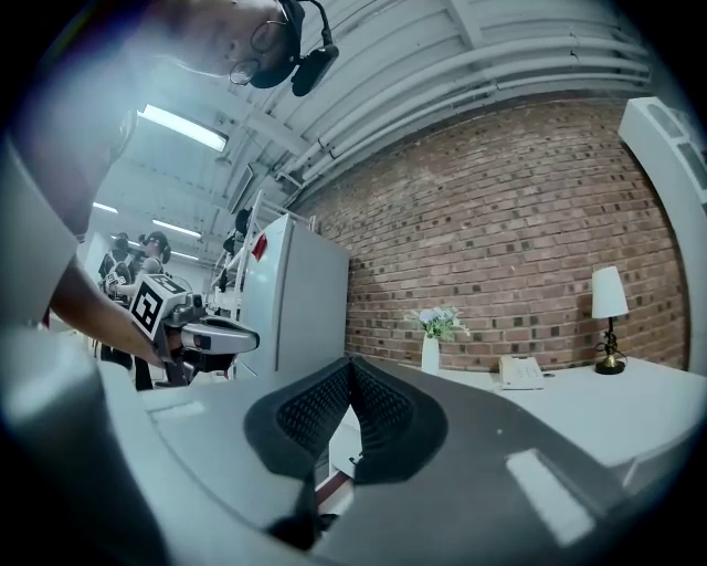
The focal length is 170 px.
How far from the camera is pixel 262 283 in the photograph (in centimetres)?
84.5

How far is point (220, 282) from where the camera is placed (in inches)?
59.95

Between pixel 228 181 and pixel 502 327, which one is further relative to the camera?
pixel 228 181

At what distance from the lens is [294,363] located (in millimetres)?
781

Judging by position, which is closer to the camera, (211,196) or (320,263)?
(320,263)

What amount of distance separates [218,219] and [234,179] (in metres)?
1.66

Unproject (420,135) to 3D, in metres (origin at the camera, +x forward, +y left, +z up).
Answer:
(1.097, -0.542, 1.191)

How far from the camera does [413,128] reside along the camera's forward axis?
113.2 cm

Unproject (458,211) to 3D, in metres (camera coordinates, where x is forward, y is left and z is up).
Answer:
(0.838, -0.597, 0.379)

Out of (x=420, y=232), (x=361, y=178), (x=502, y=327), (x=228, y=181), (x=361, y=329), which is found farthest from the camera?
(x=228, y=181)

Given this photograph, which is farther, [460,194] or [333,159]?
[333,159]

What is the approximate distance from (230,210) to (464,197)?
3271 millimetres

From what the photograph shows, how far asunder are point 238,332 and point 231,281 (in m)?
2.06

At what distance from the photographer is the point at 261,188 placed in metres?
1.92

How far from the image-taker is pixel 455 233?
2.742ft

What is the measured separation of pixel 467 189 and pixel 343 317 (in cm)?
113.8

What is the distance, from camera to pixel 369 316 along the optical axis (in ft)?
3.62

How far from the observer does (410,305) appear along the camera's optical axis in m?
0.94

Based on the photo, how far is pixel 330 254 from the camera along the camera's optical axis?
42.60 inches

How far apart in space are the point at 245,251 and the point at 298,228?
0.56 m

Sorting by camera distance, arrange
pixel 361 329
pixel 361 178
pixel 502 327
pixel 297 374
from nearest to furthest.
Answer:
1. pixel 502 327
2. pixel 297 374
3. pixel 361 329
4. pixel 361 178

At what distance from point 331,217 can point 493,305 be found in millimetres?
1501

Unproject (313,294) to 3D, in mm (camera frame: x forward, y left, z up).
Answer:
(931, 242, -99)
